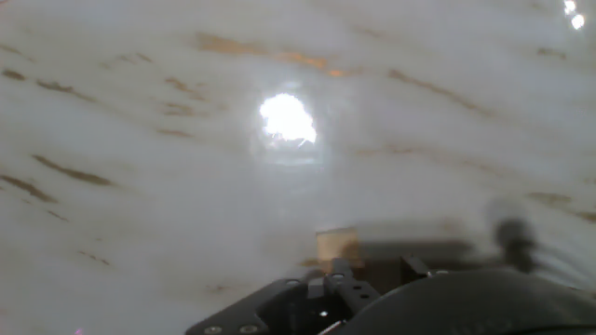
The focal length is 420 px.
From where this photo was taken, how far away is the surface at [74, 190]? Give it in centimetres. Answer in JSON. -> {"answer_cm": 33.3}
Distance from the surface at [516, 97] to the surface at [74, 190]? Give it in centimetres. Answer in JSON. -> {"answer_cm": 34.9}
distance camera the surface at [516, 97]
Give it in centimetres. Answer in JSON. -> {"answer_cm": 32.0}
